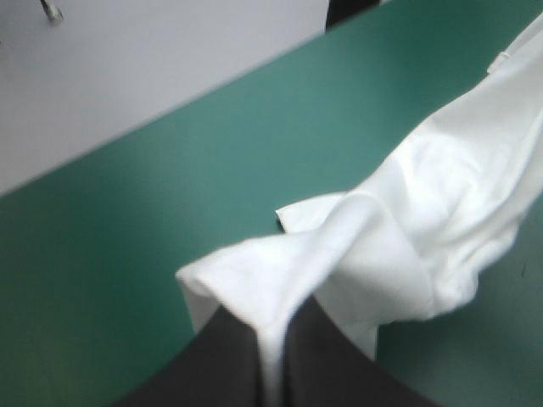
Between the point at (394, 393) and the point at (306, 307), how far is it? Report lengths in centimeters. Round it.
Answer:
Straight line: 3 centimeters.
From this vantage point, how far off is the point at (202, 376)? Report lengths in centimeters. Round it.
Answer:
It's 7 centimeters away.
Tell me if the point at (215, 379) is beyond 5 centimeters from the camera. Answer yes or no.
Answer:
yes
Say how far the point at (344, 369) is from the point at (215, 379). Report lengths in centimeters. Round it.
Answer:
It's about 2 centimeters.
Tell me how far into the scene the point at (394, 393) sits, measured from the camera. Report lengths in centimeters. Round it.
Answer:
The camera is 6 centimeters from the point at (394, 393).
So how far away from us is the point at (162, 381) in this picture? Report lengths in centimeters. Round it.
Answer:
It's 7 centimeters away.
